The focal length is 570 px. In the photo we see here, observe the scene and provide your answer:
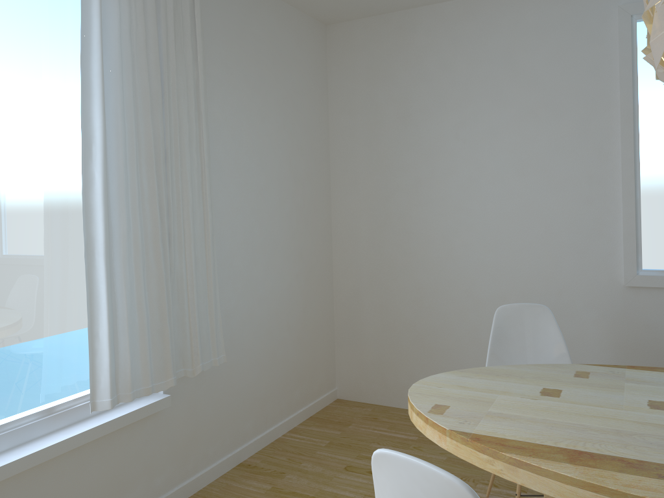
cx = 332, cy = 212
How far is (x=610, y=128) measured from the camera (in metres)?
3.29

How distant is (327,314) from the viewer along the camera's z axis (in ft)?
13.4

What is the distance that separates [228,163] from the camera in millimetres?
3118

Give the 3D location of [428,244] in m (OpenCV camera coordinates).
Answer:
(0.64, 0.21, 3.81)

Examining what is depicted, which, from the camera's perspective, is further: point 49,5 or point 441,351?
point 441,351

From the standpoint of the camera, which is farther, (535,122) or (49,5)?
(535,122)

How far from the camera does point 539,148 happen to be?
11.4 ft

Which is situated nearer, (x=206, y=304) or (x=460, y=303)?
(x=206, y=304)

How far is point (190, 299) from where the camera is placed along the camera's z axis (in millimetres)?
2695

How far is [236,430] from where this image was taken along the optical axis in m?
3.13

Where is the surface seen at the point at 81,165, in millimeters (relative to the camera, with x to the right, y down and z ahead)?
(-1048, -200, 2400)

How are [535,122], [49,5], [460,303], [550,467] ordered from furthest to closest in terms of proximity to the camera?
[460,303]
[535,122]
[49,5]
[550,467]

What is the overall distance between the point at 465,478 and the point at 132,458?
1620 mm

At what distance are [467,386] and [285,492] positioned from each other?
127 centimetres

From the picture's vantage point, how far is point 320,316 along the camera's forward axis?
398cm

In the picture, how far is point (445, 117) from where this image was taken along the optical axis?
3745 millimetres

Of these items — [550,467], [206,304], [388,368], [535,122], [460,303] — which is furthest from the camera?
[388,368]

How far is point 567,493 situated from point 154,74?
2.19 metres

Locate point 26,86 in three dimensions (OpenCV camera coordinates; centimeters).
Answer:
(-117, -48, 219)

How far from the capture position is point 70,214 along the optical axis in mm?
2349

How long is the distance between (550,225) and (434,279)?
82 cm

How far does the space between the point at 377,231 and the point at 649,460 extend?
263 cm

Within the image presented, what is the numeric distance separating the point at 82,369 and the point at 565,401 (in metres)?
1.88
